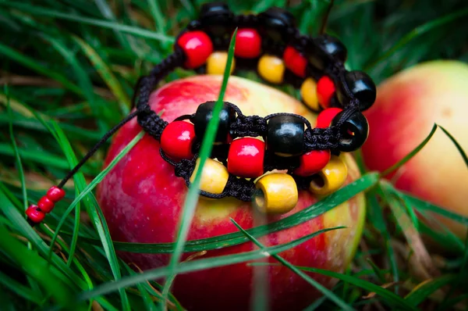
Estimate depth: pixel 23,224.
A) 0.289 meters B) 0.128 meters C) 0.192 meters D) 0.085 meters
C
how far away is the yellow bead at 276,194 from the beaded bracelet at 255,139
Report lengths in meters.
0.016 meters
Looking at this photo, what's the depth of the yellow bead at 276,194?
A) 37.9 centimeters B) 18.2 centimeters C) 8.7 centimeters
B
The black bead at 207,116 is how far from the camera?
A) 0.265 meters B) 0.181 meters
B
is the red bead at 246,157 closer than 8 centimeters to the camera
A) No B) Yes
A
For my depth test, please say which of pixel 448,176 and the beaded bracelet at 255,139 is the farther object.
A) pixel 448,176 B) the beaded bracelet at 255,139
A
